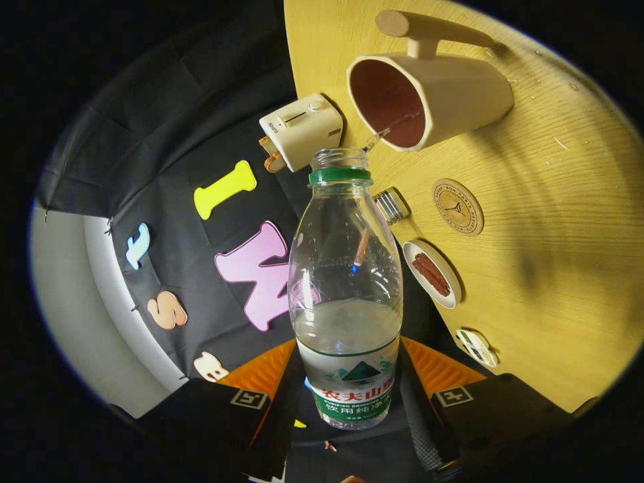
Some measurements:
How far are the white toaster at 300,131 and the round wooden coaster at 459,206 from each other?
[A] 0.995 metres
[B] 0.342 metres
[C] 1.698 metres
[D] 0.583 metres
B
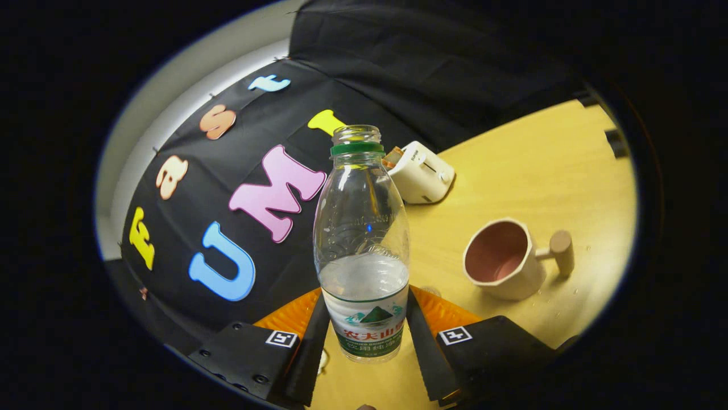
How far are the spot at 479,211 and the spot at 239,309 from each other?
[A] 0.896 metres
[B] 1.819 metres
A
